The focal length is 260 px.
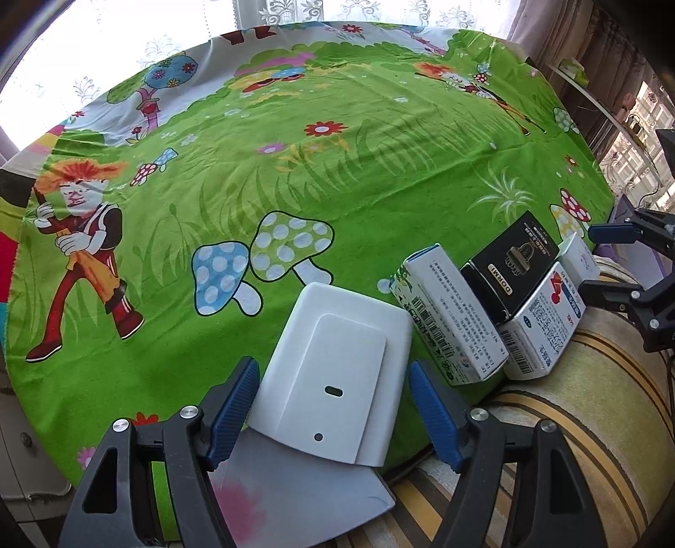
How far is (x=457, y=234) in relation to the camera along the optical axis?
174mm

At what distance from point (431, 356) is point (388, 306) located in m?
0.043

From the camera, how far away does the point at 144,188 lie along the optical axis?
7.65 inches

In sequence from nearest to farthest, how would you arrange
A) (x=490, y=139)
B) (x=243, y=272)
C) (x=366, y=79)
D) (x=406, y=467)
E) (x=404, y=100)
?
(x=406, y=467), (x=243, y=272), (x=490, y=139), (x=404, y=100), (x=366, y=79)

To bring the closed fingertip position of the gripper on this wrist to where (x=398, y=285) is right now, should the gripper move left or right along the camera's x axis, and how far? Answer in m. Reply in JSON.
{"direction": "right", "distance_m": 0.037}

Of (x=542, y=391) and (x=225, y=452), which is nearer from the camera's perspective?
(x=225, y=452)

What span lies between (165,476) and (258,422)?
8.5cm

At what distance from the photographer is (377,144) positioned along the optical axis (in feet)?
0.686

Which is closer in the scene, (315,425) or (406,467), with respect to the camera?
(315,425)

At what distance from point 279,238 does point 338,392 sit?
0.108 m

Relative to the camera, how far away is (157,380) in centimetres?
13.0

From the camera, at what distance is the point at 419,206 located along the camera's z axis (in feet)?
0.595

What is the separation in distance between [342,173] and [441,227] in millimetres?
88

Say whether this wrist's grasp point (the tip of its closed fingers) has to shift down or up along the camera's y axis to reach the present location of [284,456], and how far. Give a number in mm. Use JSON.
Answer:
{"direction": "down", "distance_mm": 33}

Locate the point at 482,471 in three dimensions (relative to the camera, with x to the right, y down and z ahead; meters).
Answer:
(0.039, 0.047, 0.047)

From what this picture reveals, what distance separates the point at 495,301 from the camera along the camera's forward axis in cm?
11.6

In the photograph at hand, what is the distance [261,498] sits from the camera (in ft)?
0.270

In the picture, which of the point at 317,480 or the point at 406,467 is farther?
the point at 406,467

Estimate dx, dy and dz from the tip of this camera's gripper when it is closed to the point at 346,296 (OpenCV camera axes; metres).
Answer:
(0.007, -0.032, 0.001)

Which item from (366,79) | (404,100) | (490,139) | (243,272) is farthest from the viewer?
(366,79)

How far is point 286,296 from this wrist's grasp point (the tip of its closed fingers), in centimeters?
4.7

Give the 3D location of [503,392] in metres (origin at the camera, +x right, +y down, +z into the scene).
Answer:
(0.110, 0.065, 0.132)

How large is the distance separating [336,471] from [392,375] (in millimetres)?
50

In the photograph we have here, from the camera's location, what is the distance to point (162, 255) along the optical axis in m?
0.164

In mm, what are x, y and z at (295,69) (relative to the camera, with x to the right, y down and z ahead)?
(-59, -352, 297)

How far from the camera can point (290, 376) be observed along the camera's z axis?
105 mm

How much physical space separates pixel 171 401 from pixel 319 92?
35.1 cm
